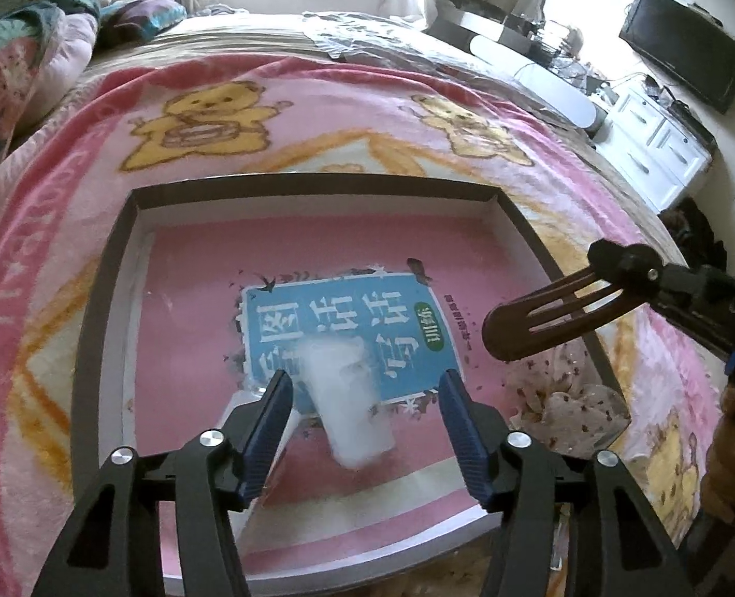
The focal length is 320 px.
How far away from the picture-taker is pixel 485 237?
26.8 cm

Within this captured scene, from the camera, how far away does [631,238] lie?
0.386 m

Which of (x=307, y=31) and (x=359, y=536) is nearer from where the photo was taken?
(x=359, y=536)

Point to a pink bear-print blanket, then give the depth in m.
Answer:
(312, 105), 0.352 m

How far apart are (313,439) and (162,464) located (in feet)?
0.288

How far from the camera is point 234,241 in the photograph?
0.203m

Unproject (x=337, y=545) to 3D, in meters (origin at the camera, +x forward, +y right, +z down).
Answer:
(0.115, -0.013, 0.114)

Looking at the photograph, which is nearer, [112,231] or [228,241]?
[112,231]

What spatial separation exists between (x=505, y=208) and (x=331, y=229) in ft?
0.505

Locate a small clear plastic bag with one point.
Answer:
(351,400)

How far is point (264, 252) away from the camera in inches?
7.99

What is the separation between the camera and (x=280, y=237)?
21.3 cm

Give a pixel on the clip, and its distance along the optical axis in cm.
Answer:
(545, 317), 14.4 cm

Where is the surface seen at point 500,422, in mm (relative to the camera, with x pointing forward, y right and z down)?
(85, 40, 37)

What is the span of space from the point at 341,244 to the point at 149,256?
136 millimetres

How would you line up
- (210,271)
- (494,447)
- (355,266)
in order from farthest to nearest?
(355,266) → (210,271) → (494,447)

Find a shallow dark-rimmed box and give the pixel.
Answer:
[105,281]

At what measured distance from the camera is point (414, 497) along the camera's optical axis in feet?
0.451

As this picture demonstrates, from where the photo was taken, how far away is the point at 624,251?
0.392 feet

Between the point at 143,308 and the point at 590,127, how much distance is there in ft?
5.952

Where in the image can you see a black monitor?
[685, 48]

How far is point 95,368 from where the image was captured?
110 millimetres

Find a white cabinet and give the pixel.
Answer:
(654, 141)
